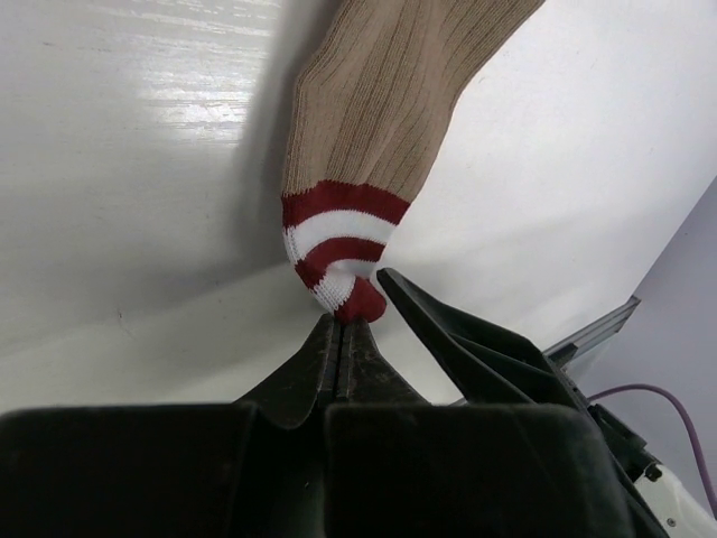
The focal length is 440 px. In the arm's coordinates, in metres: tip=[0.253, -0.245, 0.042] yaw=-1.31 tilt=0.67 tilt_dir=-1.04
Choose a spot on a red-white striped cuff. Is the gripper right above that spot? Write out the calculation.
Red-white striped cuff: pixel (340, 224)
Spot straight below the gripper: (324, 302)
Offset right in the picture: about 0.018 m
Offset up in the picture: about 0.018 m
Picture right, in the arm's axes = (cos(yaw), sin(yaw)) = (cos(-1.31), sin(-1.31)) = (0.258, -0.966)
Picture up, in the arm's axes = (-sin(yaw), cos(yaw)) = (0.966, 0.258)
Move = offset right * picture right + offset up * picture up = 0.018 * (0.258, -0.966) + 0.018 * (0.966, 0.258) = (0.022, -0.013) m
Goal = tip + move = (0.253, -0.245) + (0.022, -0.013) = (0.275, -0.258) m
Length of the move = sqrt(0.022^2 + (-0.013)^2) = 0.026 m
Lined up (within 0.02 m)? 0.026 >= 0.02, so no
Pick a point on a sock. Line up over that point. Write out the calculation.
Sock: pixel (394, 62)
Spot straight below the gripper: (324, 302)
Offset right in the picture: about 0.043 m
Offset up in the picture: about 0.069 m
Picture right, in the arm's axes = (cos(yaw), sin(yaw)) = (cos(-1.31), sin(-1.31)) = (0.258, -0.966)
Picture up, in the arm's axes = (-sin(yaw), cos(yaw)) = (0.966, 0.258)
Move = offset right * picture right + offset up * picture up = 0.043 * (0.258, -0.966) + 0.069 * (0.966, 0.258) = (0.078, -0.024) m
Goal = tip + move = (0.253, -0.245) + (0.078, -0.024) = (0.331, -0.269) m
Length of the move = sqrt(0.078^2 + (-0.024)^2) = 0.082 m
Lined up before moving (within 0.02 m)? 0.082 >= 0.02, so no
